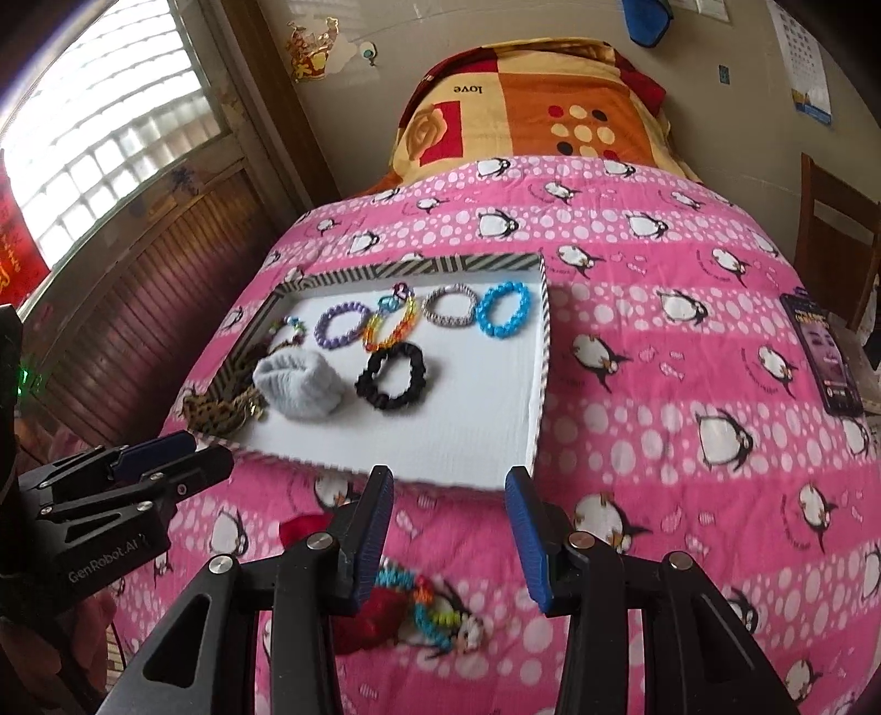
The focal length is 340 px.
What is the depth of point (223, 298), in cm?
57.8
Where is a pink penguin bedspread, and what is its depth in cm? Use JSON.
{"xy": [686, 428], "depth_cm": 19.9}
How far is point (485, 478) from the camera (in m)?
0.22
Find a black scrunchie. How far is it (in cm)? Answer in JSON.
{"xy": [365, 388], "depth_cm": 27.8}
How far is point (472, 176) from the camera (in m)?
0.44
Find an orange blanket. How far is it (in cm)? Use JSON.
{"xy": [552, 115], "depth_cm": 41.9}
